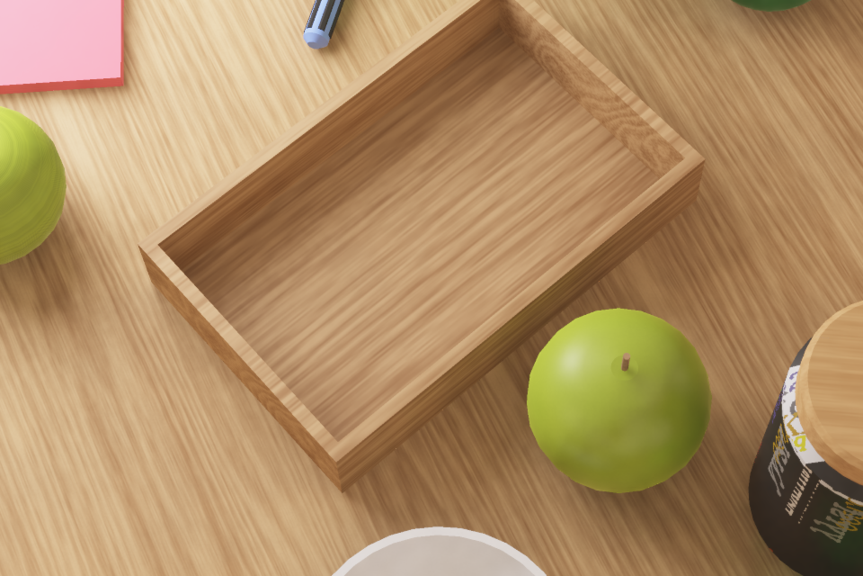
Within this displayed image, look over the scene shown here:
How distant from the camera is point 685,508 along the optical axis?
694 mm

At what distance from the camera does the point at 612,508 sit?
2.279 feet

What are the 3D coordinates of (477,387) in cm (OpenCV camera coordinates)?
(1.7, 3.7, 71.6)

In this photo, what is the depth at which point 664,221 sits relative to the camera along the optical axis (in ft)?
2.423

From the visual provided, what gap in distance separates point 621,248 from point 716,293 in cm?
4.1

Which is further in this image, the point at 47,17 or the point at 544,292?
the point at 47,17

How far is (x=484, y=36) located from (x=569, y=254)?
0.121m

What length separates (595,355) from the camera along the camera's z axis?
2.154ft

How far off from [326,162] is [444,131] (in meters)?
0.049

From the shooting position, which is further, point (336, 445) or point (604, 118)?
point (604, 118)

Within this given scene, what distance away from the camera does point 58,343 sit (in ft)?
2.388

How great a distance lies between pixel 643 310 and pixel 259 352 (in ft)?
0.484

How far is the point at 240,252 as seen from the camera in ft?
2.425

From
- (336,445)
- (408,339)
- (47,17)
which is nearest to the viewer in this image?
(336,445)

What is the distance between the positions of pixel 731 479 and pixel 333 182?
0.635ft

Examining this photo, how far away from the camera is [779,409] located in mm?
618

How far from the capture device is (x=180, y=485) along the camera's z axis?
27.65 inches

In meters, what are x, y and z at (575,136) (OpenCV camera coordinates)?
(0.058, -0.060, 0.758)

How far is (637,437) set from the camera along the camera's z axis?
65.0 cm

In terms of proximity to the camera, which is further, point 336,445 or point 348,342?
point 348,342

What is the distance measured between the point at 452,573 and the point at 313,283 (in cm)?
12.9

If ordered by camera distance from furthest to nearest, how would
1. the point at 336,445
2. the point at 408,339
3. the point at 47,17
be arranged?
the point at 47,17 > the point at 408,339 > the point at 336,445

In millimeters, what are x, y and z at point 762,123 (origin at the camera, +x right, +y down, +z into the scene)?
(133, -66, 762)
